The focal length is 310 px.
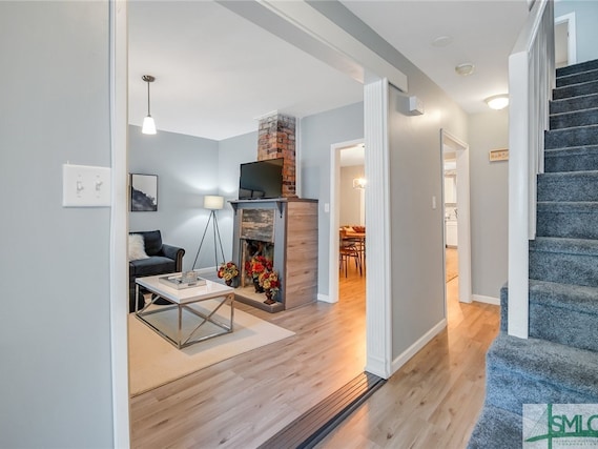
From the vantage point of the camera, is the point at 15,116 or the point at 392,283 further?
the point at 392,283

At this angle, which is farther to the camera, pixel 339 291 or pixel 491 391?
pixel 339 291

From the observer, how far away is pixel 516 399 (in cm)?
123

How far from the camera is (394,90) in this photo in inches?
92.8

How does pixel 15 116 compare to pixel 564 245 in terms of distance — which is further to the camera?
pixel 564 245

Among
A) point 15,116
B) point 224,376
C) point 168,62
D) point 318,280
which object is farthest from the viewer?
point 318,280

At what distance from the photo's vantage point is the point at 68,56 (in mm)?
839

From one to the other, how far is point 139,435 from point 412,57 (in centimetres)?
319

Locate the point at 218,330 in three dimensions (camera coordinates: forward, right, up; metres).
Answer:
(3.05, -0.79, -1.04)

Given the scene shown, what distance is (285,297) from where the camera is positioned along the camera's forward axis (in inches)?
150

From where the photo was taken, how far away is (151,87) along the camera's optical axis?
3342 millimetres

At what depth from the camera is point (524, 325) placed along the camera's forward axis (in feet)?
4.58

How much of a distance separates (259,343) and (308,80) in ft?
8.47

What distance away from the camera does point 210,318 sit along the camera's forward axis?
3.25 meters

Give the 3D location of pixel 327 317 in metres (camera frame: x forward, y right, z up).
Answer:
(3.54, 0.32, -1.04)

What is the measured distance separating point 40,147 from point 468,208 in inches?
169

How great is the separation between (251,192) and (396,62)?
8.43 feet

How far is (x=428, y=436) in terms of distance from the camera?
5.42 feet

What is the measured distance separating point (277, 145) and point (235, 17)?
215cm

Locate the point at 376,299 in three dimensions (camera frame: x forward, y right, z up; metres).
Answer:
(2.25, 0.55, -0.53)

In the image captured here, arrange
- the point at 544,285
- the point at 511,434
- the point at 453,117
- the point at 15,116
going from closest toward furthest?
the point at 15,116
the point at 511,434
the point at 544,285
the point at 453,117

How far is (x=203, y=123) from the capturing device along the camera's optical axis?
15.6 feet

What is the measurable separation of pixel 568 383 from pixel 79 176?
1693 millimetres
